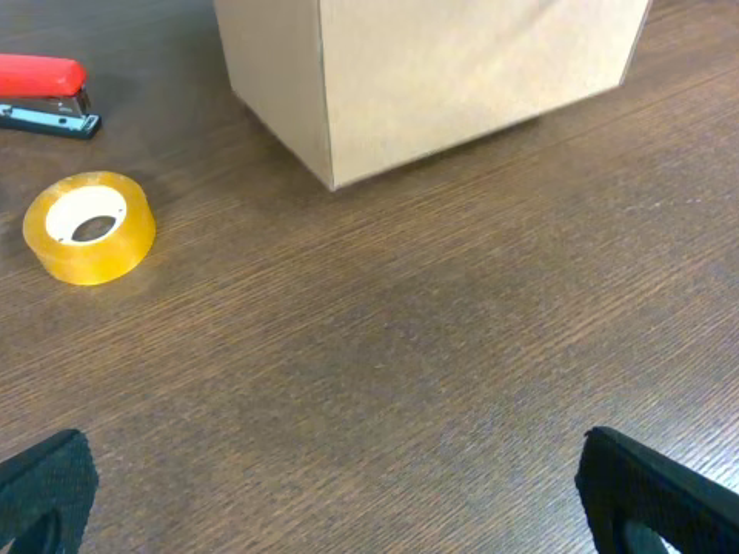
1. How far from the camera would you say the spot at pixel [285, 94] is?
Close to 21.7 cm.
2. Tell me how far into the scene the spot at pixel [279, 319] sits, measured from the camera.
Around 22.6 cm.
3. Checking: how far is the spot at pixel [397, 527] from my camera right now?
I'd say 18.4 cm.
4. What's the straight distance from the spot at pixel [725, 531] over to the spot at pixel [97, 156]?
About 30.1 cm, straight-line.
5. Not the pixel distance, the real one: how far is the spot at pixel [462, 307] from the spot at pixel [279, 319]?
I get 8.6 cm.
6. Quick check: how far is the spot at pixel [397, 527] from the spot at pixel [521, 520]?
It's about 4.7 cm.
